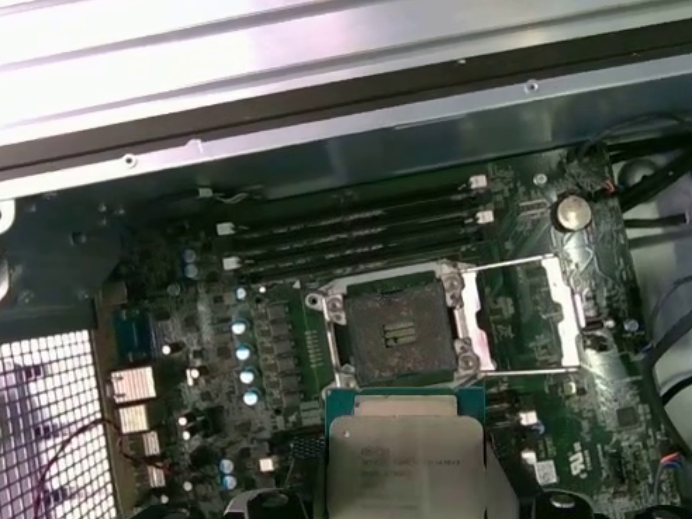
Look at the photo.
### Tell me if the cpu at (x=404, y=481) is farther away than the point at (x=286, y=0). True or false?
false

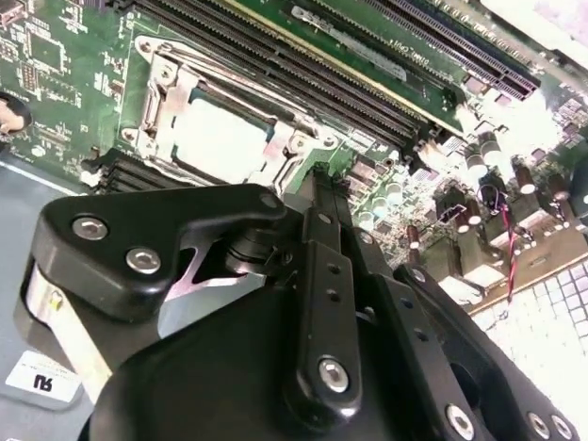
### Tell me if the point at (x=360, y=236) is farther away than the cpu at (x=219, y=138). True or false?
false

